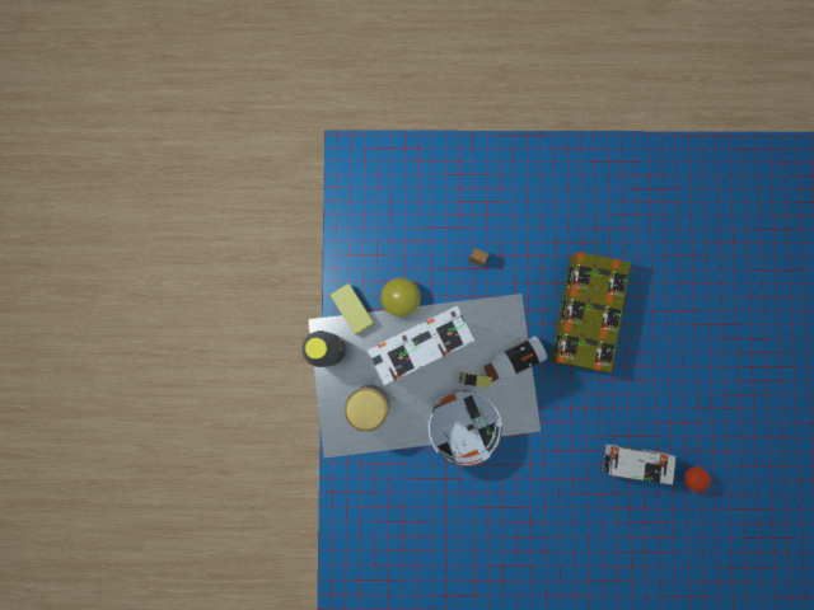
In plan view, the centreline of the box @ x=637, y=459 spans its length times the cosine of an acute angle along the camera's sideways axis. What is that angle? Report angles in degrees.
9
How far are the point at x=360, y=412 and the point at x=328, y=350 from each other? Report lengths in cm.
10.6
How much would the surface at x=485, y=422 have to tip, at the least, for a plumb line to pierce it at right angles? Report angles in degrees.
0
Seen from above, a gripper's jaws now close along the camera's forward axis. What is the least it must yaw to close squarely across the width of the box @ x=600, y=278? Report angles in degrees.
78
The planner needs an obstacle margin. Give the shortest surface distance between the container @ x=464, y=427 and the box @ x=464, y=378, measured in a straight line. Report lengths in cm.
1.1
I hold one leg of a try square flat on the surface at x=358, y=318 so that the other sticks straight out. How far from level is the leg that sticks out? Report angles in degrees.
90
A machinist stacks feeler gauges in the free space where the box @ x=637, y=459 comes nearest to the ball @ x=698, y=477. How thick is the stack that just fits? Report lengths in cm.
2.9
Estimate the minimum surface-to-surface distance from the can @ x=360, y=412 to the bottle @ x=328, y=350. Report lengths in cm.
5.6
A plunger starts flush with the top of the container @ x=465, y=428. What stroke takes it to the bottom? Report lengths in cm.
6.2
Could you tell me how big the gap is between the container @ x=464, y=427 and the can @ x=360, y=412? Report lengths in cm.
6.7
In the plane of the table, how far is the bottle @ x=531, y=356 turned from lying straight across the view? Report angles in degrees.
27
